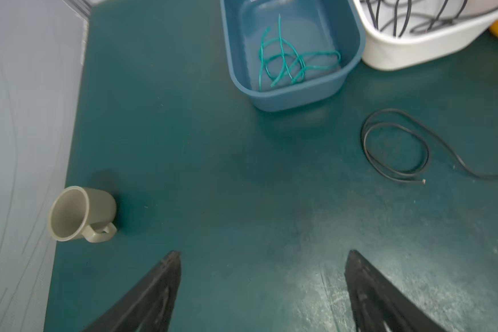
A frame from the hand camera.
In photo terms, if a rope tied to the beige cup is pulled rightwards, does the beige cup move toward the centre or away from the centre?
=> toward the centre
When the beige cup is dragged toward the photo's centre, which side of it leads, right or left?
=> right
